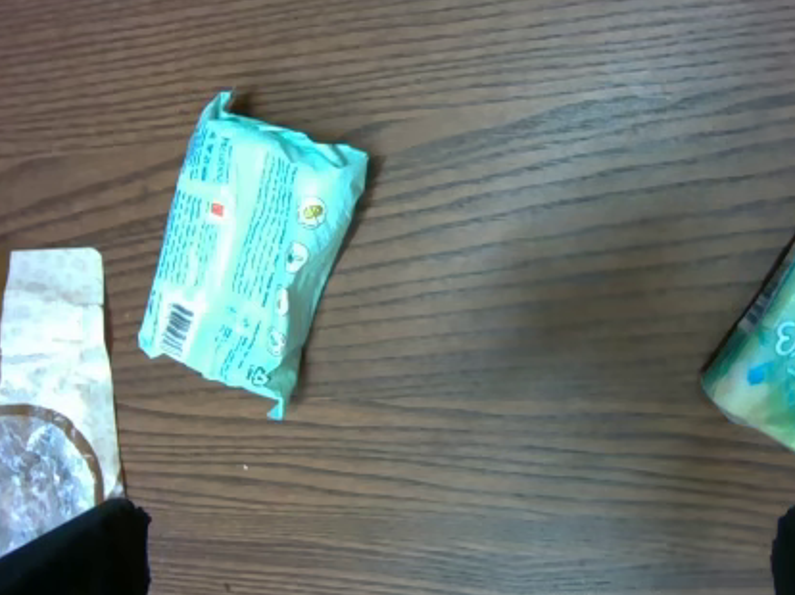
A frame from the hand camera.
Q1. Which way should the gripper drift, right or left, to bump into the green packet located at [271, 185]?
Options: left | right
A1. left

Q2. To grab the barcode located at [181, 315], should the operator jog the gripper to the right or left, as seen in the camera image?
Options: left | right
A2. left

Q3. Rotate this image 180 degrees: would the green packet located at [271, 185] then appear higher than the barcode?
Options: yes | no
A3. no

